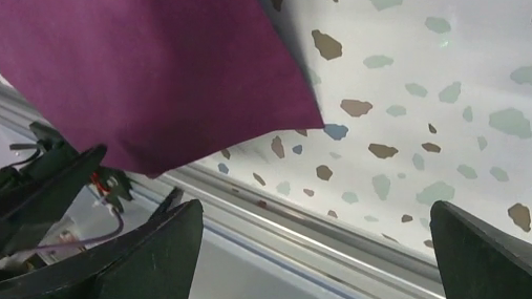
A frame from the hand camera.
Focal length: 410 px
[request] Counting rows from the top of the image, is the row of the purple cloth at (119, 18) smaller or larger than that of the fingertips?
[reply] smaller
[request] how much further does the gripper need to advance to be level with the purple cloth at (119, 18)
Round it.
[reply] 4in
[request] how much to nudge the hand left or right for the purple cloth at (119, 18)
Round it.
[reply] 4in to the left
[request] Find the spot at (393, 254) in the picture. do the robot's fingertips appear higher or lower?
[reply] higher
